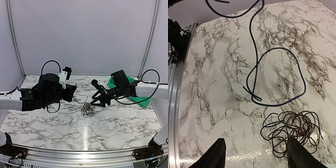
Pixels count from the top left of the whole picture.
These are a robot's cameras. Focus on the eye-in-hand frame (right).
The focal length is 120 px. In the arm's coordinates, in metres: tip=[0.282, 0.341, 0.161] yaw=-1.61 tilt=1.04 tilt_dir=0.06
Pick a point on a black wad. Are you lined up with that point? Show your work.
Black wad: at (293, 131)
Where the gripper would land if it went straight down: (268, 149)
Gap right in the image ≈ 0.053 m
Gap up in the image ≈ 0.032 m
Image right, in the arm's axes = (cos(yaw), sin(yaw)) = (cos(-1.61), sin(-1.61)) = (-0.039, -0.999)
Image up, in the arm's axes = (-sin(yaw), cos(yaw)) = (0.999, -0.039)
Move = gap right * image right + gap up * image up = 0.053 * (-0.039, -0.999) + 0.032 * (0.999, -0.039) = (0.030, -0.054) m
Target = tip + move = (0.282, 0.341) + (0.030, -0.054) = (0.312, 0.287) m
Distance to move = sqrt(0.030^2 + (-0.054)^2) = 0.062 m
Lined up (within 0.02 m)? 0.062 >= 0.02, so no
